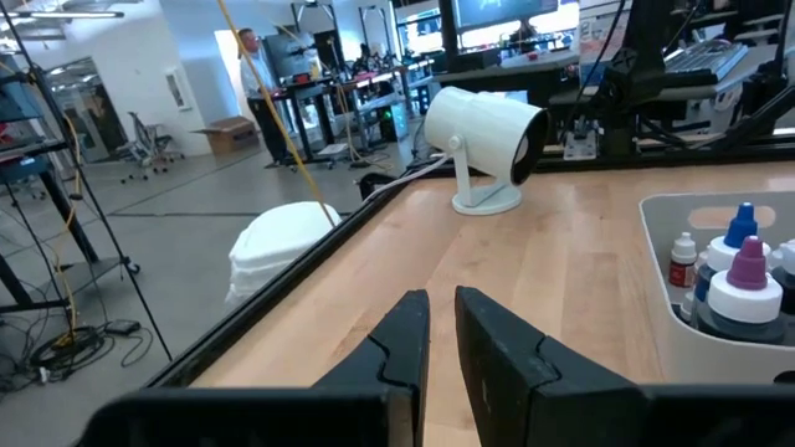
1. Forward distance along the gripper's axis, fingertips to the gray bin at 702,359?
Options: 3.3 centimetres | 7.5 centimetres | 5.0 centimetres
7.5 centimetres
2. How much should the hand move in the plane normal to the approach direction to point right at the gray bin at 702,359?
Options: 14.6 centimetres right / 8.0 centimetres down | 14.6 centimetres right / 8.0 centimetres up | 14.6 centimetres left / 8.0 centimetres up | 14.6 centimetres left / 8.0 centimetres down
14.6 centimetres right / 8.0 centimetres down
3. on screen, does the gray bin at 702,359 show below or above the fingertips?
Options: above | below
below
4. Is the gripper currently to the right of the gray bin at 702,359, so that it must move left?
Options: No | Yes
No
